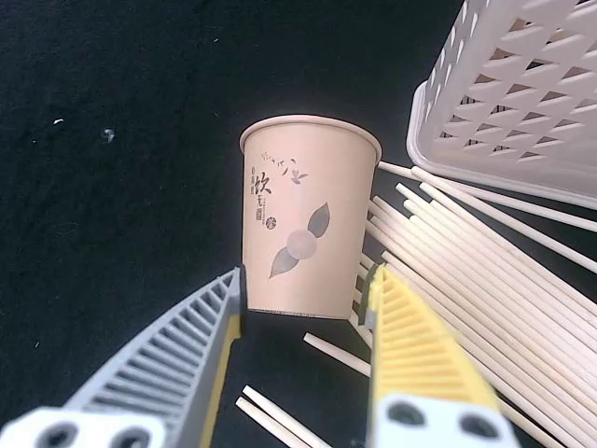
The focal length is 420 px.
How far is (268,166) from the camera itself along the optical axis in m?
0.197

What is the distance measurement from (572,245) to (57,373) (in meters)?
0.290

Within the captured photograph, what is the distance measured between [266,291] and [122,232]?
0.107 meters

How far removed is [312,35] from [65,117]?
0.178 m

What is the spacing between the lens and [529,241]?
0.807ft

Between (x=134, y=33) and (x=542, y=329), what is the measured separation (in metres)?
0.320

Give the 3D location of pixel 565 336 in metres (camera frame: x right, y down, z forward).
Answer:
(0.149, 0.064, 0.228)

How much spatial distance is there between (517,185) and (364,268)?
0.105 m

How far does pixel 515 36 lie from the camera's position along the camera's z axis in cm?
17.1

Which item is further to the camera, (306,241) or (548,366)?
(548,366)

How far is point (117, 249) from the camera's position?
0.791ft

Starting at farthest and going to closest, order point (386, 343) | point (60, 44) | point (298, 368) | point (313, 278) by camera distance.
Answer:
1. point (60, 44)
2. point (298, 368)
3. point (313, 278)
4. point (386, 343)

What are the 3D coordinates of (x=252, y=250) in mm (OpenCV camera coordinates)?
(-16, 15, 195)

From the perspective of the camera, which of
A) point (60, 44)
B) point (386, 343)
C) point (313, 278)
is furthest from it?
point (60, 44)

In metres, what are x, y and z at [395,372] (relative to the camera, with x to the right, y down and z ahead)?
(0.024, 0.035, 0.095)

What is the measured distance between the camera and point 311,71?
0.295 meters

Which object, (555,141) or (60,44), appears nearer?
(555,141)

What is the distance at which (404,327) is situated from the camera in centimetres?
10.8

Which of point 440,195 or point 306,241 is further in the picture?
point 440,195

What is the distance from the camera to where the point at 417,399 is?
0.267 feet

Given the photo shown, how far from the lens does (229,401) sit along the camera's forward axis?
212 mm

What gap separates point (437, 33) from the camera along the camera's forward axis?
0.311 metres

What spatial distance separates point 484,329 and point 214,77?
0.228 m
